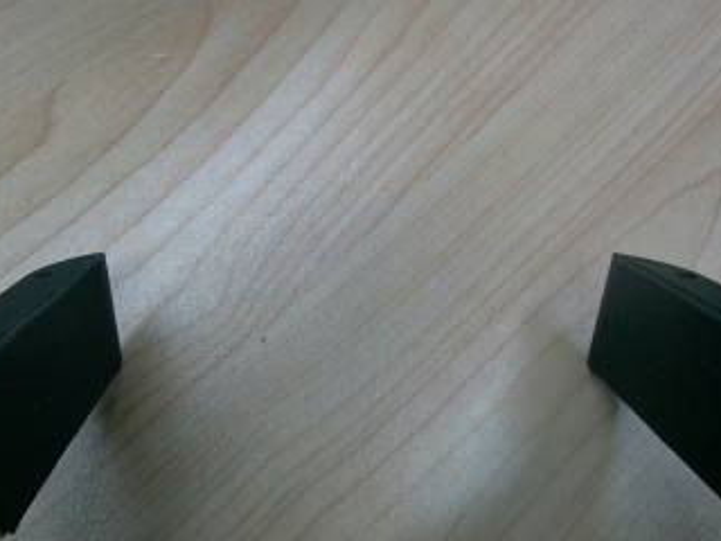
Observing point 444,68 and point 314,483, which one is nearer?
point 314,483

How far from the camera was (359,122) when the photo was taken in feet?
0.392

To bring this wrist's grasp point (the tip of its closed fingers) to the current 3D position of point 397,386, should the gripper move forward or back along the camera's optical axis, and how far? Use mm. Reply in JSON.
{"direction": "back", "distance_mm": 20}

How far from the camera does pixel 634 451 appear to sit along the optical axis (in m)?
0.093

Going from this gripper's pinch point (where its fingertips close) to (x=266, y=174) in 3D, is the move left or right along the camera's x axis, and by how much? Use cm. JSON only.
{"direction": "left", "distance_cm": 2.1}

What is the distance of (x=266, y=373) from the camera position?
0.091 metres

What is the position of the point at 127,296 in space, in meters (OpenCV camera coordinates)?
(-0.047, 0.005, 0.095)

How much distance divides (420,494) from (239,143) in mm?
84

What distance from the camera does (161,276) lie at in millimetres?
97

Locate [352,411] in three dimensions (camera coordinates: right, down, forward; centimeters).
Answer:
(-0.2, 2.6, 9.0)

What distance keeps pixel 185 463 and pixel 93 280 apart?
1.43 inches

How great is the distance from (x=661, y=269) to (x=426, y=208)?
1.83 inches

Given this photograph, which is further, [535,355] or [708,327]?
[535,355]

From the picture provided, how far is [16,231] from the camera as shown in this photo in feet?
0.321

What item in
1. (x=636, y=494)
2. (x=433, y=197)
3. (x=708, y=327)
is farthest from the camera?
(x=433, y=197)

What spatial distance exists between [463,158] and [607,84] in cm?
4.8

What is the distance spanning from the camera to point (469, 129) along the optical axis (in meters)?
0.122

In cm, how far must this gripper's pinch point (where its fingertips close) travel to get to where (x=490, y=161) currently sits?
4.5

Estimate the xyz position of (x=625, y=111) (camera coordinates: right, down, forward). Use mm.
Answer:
(66, -40, 129)

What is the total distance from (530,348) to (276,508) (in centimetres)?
5.7

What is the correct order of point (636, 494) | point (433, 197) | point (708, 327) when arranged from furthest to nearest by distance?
1. point (433, 197)
2. point (636, 494)
3. point (708, 327)

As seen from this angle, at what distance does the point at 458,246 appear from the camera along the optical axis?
107 millimetres

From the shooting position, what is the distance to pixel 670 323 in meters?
0.074

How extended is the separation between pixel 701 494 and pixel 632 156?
74 mm

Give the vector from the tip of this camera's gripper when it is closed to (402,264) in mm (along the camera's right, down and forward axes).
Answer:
(9, -8, -9)

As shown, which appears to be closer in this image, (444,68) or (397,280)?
(397,280)

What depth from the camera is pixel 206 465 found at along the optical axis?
83mm
